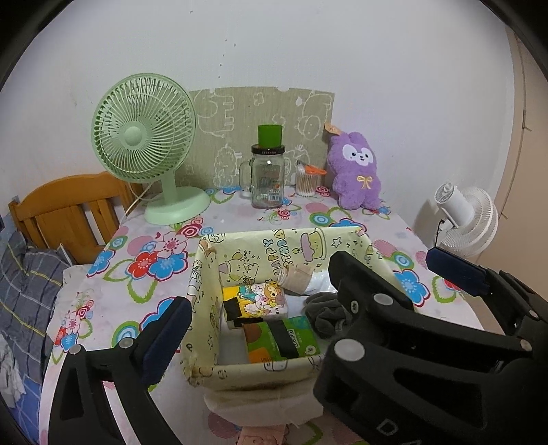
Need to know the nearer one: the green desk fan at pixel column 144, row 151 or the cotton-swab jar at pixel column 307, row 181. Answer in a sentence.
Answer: The green desk fan is closer to the camera.
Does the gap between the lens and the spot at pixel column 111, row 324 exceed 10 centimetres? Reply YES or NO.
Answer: YES
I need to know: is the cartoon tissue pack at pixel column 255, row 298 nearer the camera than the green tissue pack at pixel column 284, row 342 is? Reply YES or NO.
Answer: NO
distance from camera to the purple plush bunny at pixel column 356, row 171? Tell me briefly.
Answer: About 46.6 centimetres.
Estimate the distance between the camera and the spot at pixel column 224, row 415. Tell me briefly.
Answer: Roughly 11.3 centimetres from the viewpoint.
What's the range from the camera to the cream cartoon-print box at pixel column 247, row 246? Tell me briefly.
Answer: 23.5 centimetres from the camera.
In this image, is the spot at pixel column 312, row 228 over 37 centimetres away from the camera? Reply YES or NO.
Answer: NO
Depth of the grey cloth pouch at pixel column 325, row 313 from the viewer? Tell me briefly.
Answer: Approximately 21.5 centimetres.
